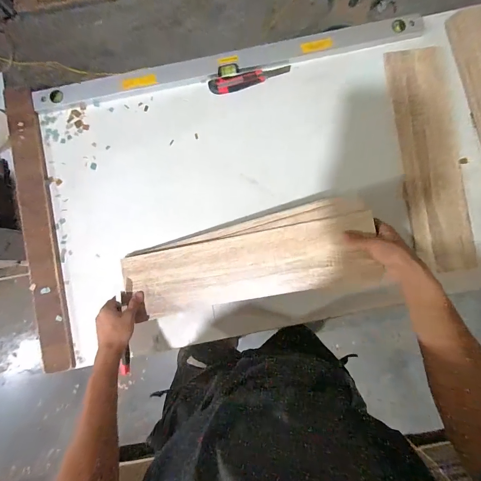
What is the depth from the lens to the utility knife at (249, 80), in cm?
75.7
